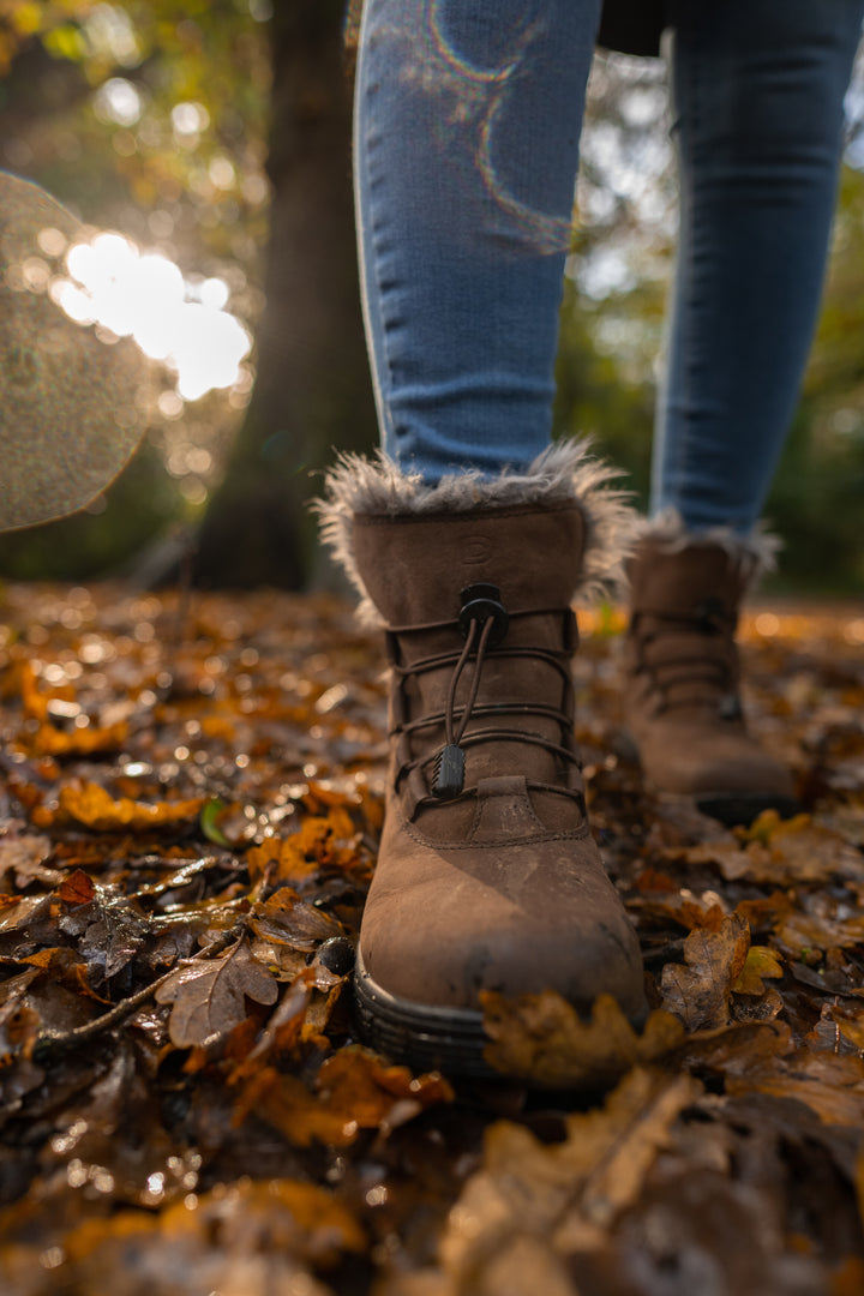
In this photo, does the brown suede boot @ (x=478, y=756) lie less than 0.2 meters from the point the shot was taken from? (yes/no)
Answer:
no
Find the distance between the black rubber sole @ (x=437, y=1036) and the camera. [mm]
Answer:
roughly 283 millimeters
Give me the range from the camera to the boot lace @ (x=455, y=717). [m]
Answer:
roughly 0.364 meters
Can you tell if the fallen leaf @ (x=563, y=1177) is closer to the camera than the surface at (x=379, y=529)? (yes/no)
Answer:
yes
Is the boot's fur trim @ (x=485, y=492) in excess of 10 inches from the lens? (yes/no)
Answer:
yes
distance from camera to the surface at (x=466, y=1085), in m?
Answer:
roughly 0.280 meters
